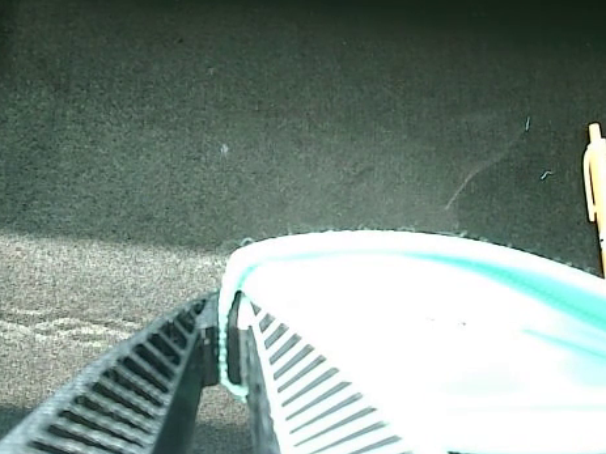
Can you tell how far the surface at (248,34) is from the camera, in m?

0.291

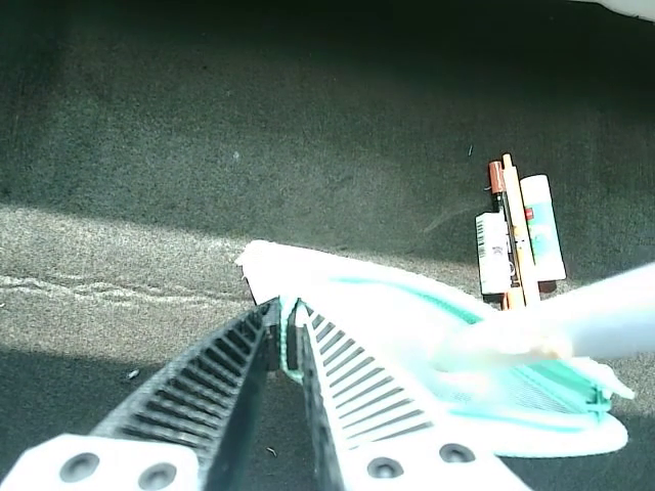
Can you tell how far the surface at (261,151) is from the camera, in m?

0.319

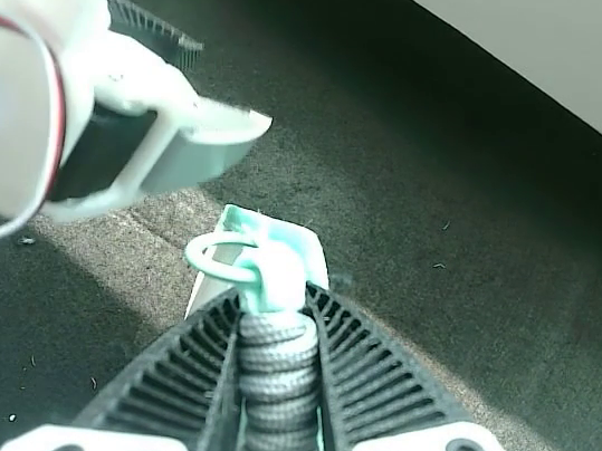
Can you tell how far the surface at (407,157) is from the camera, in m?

0.392

